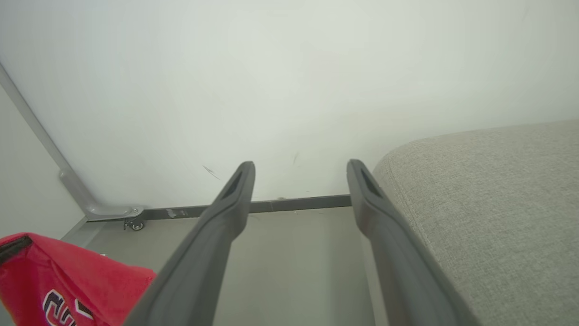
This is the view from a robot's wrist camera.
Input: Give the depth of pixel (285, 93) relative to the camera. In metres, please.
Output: 0.590 m
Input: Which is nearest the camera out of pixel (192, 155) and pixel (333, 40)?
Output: pixel (333, 40)
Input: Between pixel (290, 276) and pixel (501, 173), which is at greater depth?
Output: pixel (290, 276)
